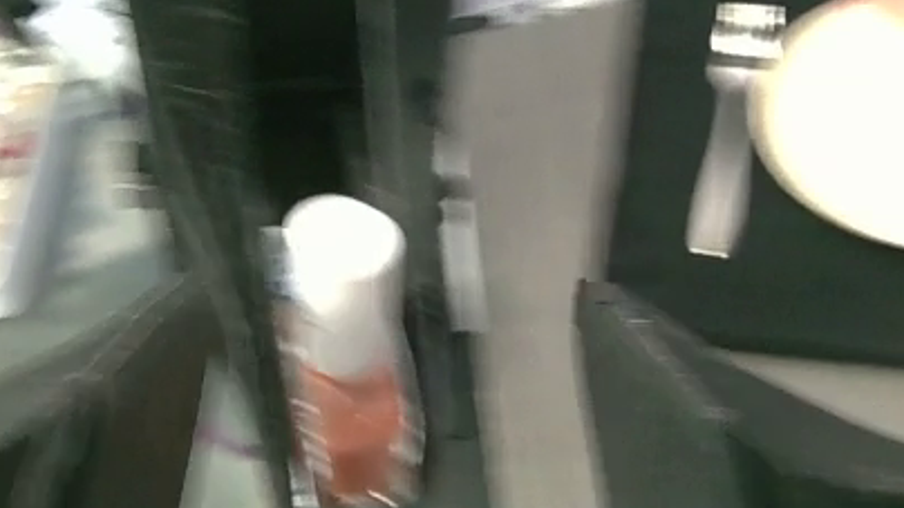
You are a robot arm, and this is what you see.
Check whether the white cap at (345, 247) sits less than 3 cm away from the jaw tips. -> yes
